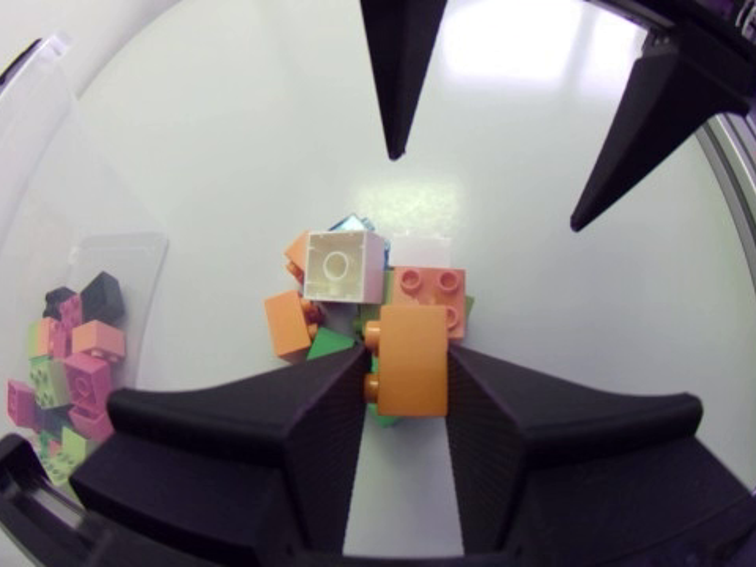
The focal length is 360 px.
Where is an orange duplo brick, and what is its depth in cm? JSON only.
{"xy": [407, 386], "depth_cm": 9.7}
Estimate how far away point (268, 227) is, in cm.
23.1
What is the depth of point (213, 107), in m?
0.298
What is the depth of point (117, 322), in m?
0.172
